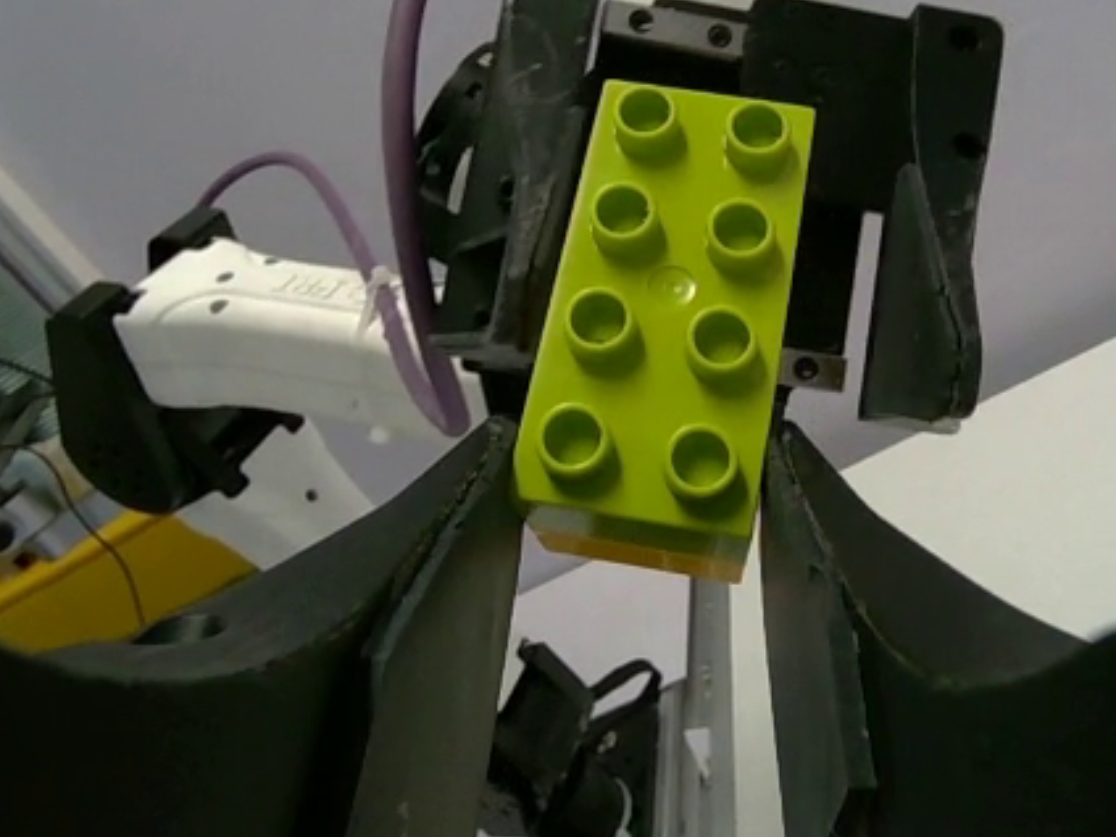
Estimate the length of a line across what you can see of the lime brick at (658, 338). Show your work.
Physical span: about 6.8 cm
Opposite edges: (623, 558), (699, 93)
Apparent span = sqrt((699 - 623)^2 + (558 - 93)^2) = 471 px
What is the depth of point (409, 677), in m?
0.085
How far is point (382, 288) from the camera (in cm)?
41.2
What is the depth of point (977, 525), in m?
0.700
